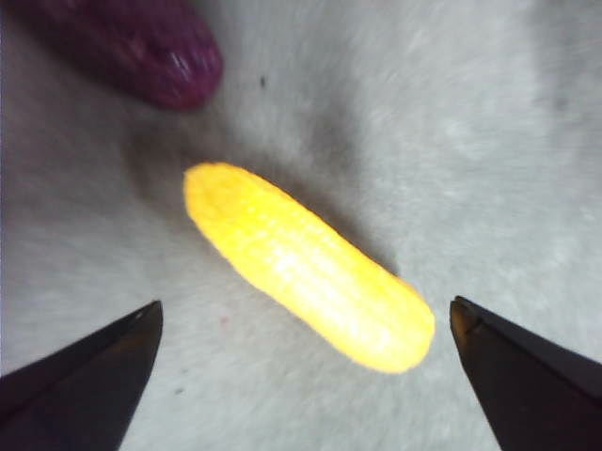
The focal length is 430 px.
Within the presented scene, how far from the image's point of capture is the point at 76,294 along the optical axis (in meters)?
0.169

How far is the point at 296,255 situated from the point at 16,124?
4.57 inches

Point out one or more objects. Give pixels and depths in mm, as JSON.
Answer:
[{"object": "sweet potato", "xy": [142, 48], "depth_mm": 145}, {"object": "corn", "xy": [306, 268], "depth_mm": 167}]

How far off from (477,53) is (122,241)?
0.228 m

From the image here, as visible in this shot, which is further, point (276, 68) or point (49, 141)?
point (276, 68)

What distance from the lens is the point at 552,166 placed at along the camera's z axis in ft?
0.964

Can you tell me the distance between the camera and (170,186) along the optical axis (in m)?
0.185

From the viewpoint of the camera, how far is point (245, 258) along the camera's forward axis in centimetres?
16.6

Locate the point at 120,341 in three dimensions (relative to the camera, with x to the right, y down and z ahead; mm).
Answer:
(-46, 28, 105)

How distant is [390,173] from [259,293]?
9.8 cm

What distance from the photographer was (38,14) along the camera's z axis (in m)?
0.144

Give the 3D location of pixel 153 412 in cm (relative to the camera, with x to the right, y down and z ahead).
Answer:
(-6.6, 7.9, 18.3)

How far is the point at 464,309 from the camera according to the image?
123 millimetres

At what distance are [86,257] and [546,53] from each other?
0.999 feet

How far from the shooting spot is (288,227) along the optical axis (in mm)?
165

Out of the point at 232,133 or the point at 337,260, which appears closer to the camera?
the point at 337,260

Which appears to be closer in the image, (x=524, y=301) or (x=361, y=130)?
(x=361, y=130)

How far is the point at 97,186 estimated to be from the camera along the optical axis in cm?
17.3
